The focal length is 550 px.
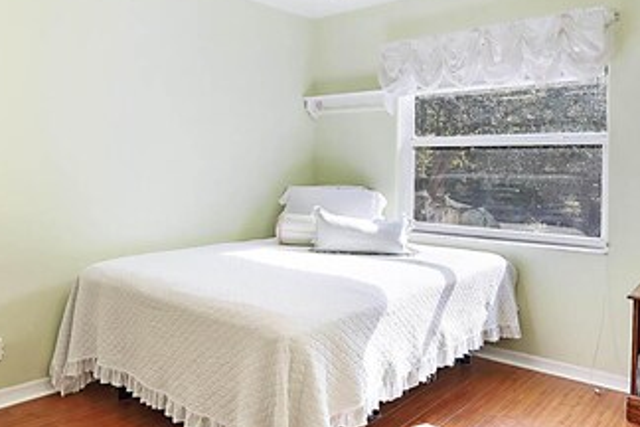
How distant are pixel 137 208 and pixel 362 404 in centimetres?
175

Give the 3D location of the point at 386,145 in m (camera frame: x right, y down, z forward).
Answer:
(0.45, -0.50, 3.99)

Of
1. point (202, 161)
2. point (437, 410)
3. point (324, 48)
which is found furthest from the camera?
point (324, 48)

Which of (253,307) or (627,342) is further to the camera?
(627,342)

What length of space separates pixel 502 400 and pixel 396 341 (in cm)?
96

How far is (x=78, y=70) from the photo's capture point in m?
2.80

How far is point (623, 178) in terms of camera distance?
3147 millimetres

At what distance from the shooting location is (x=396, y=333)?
2433mm

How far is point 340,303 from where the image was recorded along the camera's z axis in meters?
2.24

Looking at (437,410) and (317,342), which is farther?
(437,410)

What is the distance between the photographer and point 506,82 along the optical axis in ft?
11.2

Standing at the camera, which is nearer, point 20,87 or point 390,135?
point 20,87

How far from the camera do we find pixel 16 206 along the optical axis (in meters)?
2.62

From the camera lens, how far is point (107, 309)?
2.63 m

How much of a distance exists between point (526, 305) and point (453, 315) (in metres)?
0.82

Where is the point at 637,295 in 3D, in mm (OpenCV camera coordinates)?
(1473, 370, 2820)

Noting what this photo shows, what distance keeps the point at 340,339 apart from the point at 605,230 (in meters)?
1.91

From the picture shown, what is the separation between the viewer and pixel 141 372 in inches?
97.2

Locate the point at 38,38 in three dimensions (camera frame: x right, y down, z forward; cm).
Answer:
(-145, -90, 262)

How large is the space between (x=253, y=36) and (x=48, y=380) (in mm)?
2541

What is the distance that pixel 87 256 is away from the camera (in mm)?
2942

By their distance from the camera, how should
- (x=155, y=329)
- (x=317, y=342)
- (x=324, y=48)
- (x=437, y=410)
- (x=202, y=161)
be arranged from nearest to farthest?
(x=317, y=342), (x=155, y=329), (x=437, y=410), (x=202, y=161), (x=324, y=48)

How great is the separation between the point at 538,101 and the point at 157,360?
8.71ft
